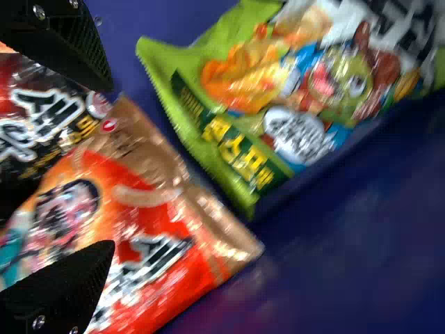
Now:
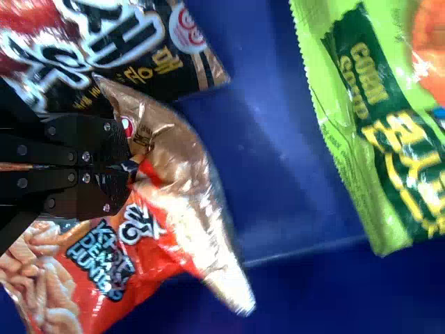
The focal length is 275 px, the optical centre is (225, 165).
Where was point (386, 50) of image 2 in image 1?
[193, 87]
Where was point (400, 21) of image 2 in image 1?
[196, 73]
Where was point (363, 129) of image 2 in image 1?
[202, 134]
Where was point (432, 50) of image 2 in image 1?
[212, 83]
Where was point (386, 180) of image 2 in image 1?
[224, 160]
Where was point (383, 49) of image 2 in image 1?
[192, 86]
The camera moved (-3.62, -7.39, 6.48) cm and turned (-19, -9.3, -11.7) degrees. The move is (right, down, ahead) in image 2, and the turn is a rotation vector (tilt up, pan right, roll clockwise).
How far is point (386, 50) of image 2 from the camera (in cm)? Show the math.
Same point in image 1: (193, 87)
Lens distortion: small
Without the rotation = (193, 87) rotated by (19, 9.3, 11.7) degrees = (266, -27)
Shift in x = 266 - 386 = -120 px
Pixels from centre = 266 - 225 = 41 px
Depth = (focal length * move right - pixels from centre * move ahead) / shift = (275 * (-3.62) - 41 * 6.48) / (-120) = (-995.5 - 265.68) / (-120) = -1261.18 / (-120) = 10.5 cm
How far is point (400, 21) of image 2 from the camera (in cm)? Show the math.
Same point in image 1: (196, 73)
Lens distortion: small
Without the rotation = (196, 73) rotated by (19, 9.3, 11.7) degrees = (273, -46)
Shift in x = 273 - 400 = -127 px
Pixels from centre = 273 - 225 = 48 px
Depth = (focal length * move right - pixels from centre * move ahead) / shift = (275 * (-3.62) - 48 * 6.48) / (-127) = (-995.5 - 311.04) / (-127) = -1306.54 / (-127) = 10.3 cm
